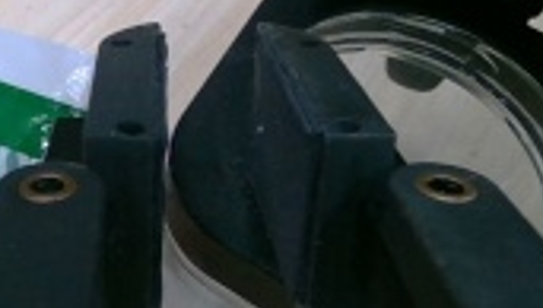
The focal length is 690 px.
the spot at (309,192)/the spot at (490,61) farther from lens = the spot at (490,61)
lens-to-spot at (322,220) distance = 81 mm
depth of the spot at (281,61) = 94 mm
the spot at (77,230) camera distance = 65 mm
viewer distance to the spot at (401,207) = 74 mm
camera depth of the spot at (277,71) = 93 mm
